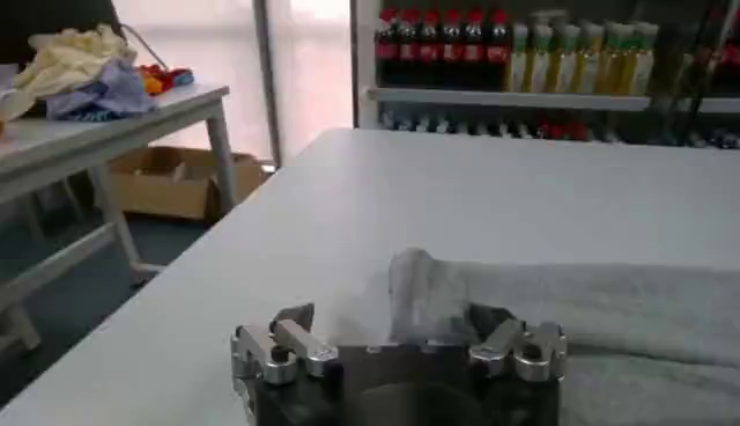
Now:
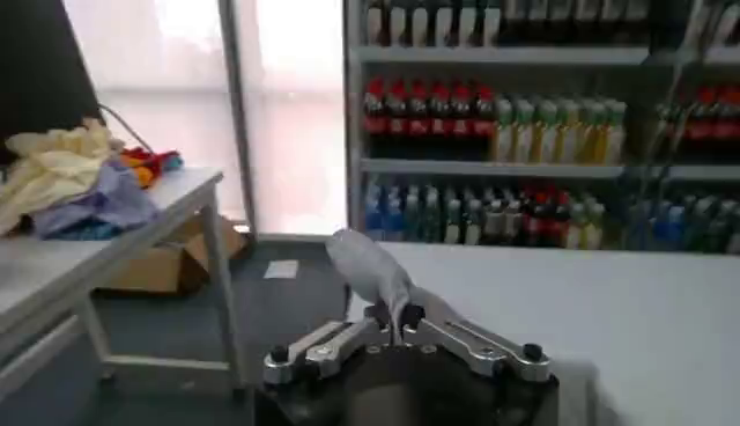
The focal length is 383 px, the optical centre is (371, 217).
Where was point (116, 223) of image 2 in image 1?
[115, 110]
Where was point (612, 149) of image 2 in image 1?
[639, 79]
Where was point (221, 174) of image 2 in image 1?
[228, 88]
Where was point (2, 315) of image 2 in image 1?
[3, 157]
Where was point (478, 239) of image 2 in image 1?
hidden
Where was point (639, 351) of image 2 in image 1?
[551, 201]
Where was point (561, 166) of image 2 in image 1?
[579, 96]
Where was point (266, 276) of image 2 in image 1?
hidden
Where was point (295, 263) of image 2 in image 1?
hidden
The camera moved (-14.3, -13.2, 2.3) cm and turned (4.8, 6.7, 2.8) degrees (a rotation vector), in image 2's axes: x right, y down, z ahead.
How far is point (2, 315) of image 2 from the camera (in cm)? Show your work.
Match in image 1: (3, 157)
Lens distortion: small
With the camera's turn undone = (3, 157) rotated by (-4.8, -6.7, -2.8) degrees = (-93, 205)
Shift in y = 205 − 315 = -110 px
Pixels from centre = 205 − 217 = -12 px
Depth = (focal length × move down − pixels from centre × move ahead) ÷ shift = (383 × (-13.2) − (-12) × 2.3) ÷ (-110) = (-5055.6 − (-27.6)) ÷ (-110) = -5028 ÷ (-110) = 45.7 cm
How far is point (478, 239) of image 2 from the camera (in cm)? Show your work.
Match in image 1: hidden, so can't triangulate
Depth ≈ 139.4 cm
